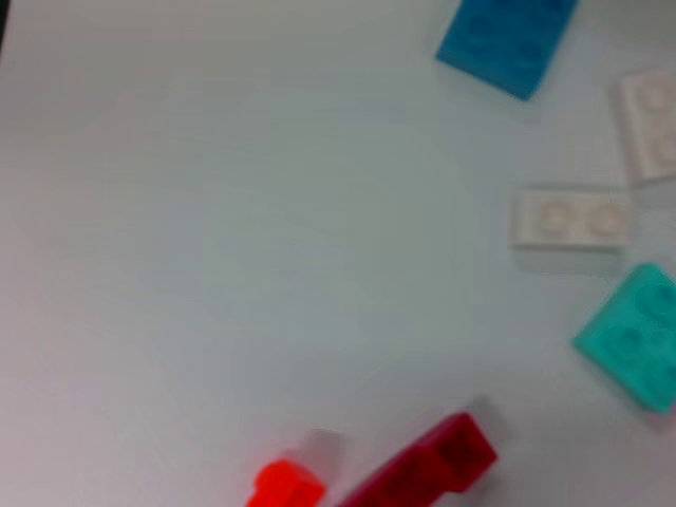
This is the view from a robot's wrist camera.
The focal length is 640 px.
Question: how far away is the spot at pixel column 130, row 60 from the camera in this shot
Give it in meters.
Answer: about 0.187 meters

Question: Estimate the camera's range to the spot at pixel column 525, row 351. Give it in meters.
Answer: about 0.187 meters

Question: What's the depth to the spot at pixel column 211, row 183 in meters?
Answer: about 0.186 meters

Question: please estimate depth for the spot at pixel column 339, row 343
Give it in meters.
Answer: about 0.184 meters

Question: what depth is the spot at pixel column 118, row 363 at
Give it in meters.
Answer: about 0.179 meters

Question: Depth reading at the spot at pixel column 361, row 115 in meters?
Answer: about 0.190 meters

